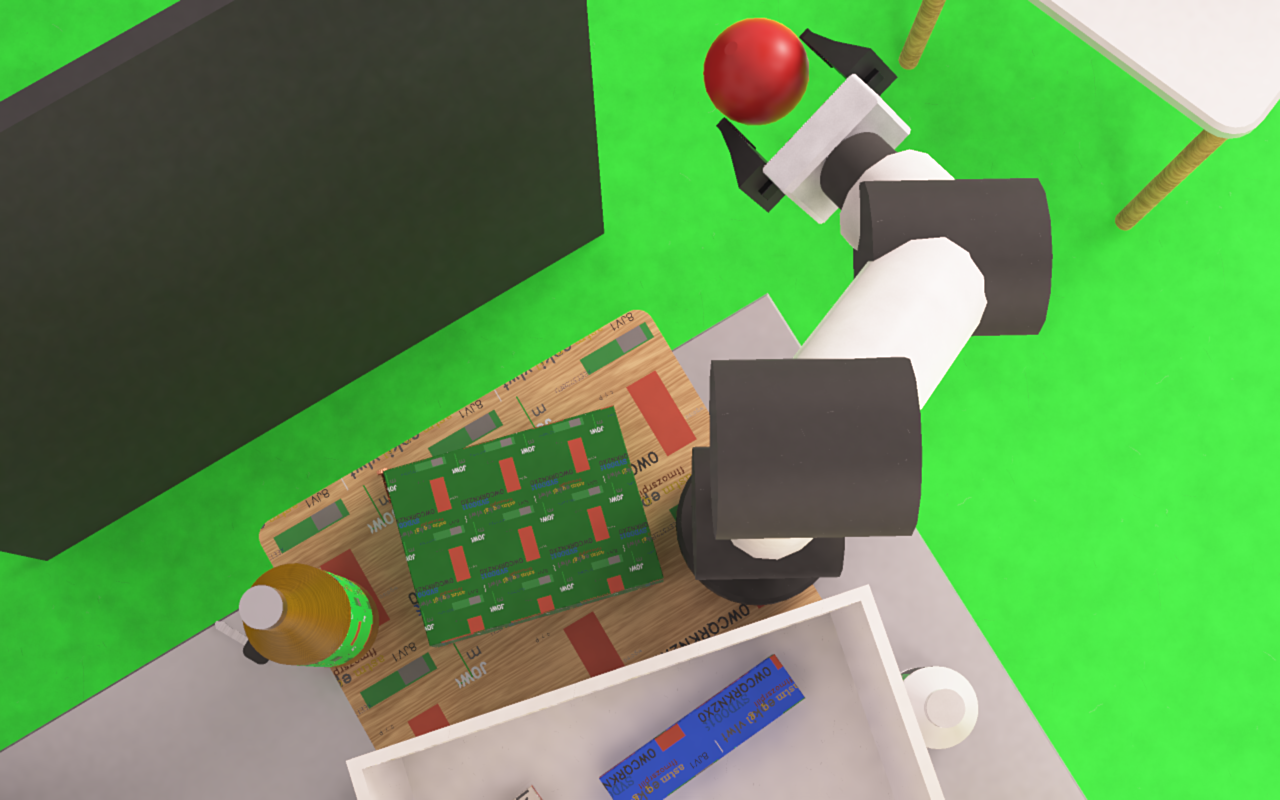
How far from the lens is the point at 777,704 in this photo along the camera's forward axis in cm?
147.4

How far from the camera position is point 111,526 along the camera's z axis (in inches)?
96.17

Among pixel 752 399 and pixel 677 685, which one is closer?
pixel 752 399

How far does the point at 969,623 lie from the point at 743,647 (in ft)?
0.64

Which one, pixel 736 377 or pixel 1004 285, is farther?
pixel 1004 285

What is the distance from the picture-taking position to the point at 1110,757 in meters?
2.39

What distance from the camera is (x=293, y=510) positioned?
1.54 meters

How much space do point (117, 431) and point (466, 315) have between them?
0.58 meters

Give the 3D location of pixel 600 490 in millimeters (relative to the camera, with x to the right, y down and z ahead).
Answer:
(-33, 75, 1480)

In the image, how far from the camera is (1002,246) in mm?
1138

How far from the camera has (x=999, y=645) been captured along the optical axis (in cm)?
241.8

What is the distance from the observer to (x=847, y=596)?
130.8 centimetres

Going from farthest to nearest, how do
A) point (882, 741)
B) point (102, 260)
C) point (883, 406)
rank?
point (102, 260) → point (882, 741) → point (883, 406)

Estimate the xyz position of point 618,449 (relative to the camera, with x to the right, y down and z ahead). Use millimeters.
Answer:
(-18, 41, 1486)

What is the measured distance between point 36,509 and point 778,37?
4.170ft

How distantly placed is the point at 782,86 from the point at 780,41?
0.107 feet

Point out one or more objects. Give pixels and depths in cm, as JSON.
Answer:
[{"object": "box", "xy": [523, 527], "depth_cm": 147.5}]

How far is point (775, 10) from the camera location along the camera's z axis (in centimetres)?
256.0
